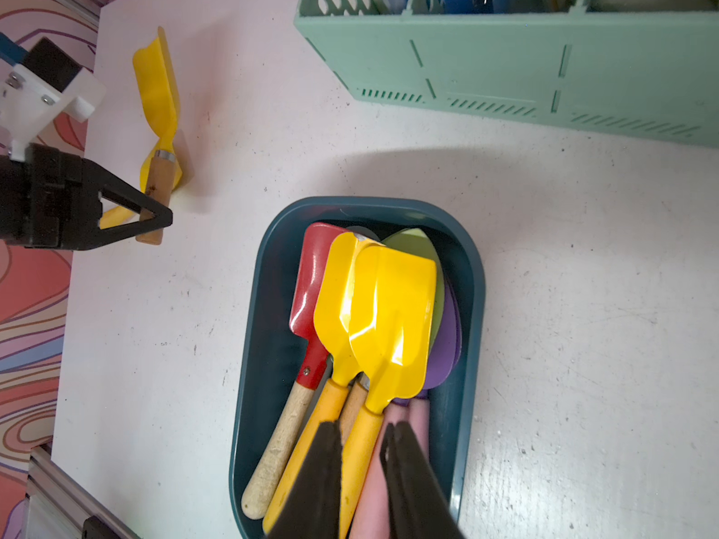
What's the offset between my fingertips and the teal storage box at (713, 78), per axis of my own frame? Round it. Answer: right 6 in; up 4 in; forward 4 in
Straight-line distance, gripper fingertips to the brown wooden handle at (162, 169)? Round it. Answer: 14 in
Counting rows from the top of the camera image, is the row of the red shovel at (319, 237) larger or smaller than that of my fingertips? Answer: smaller
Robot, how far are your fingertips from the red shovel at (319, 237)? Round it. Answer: 6 in
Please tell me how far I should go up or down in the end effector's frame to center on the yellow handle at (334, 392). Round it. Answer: down 3 in
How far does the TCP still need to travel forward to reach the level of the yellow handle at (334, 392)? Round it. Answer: 4 in
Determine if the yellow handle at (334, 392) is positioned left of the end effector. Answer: yes
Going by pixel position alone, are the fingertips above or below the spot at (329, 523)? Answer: above
